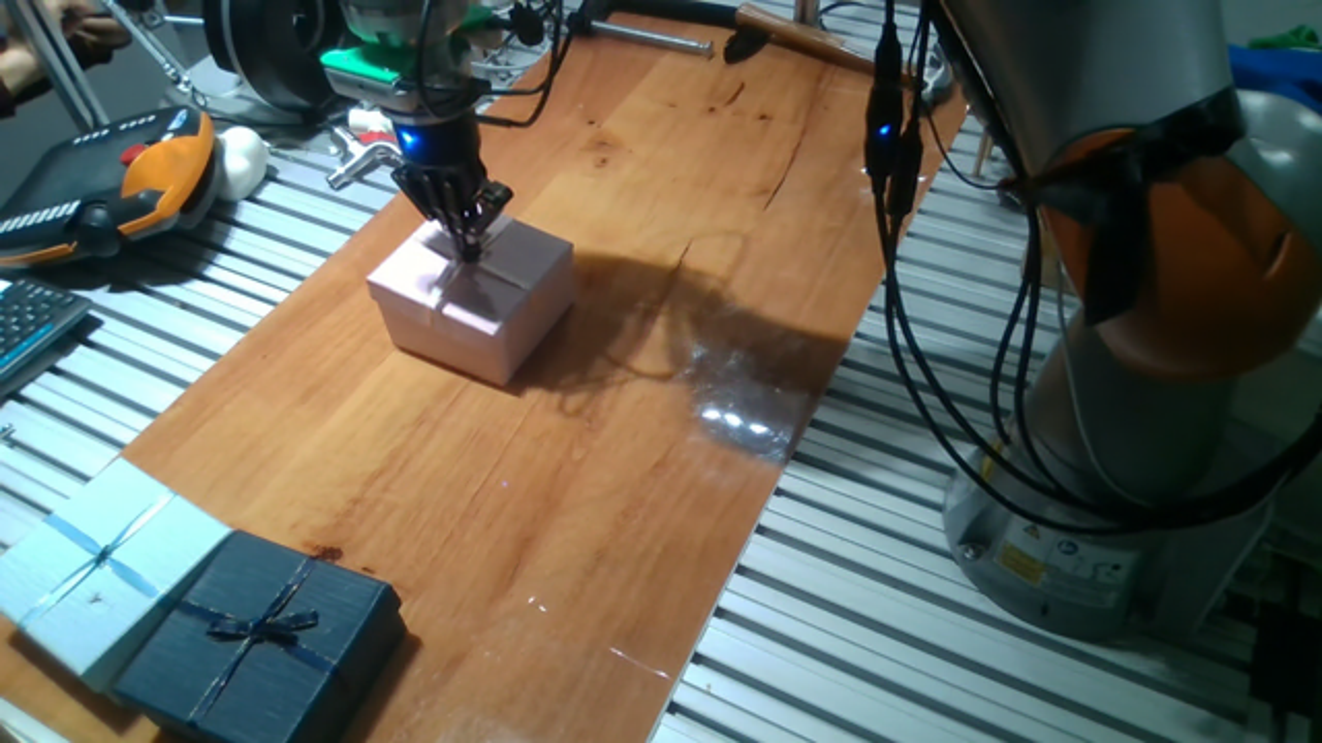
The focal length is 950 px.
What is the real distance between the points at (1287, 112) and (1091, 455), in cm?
24.7
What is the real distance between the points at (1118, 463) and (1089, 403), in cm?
4.5
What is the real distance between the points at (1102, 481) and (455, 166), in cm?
60.0
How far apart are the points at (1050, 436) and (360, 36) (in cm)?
61.7
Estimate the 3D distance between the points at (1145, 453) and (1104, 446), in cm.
2.6
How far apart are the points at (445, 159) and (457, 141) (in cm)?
2.0
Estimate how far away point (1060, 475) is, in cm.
68.5
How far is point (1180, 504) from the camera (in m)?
0.67
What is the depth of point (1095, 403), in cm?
66.8
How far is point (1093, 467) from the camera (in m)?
0.67
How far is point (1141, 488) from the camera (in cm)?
65.8
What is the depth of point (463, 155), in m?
0.86
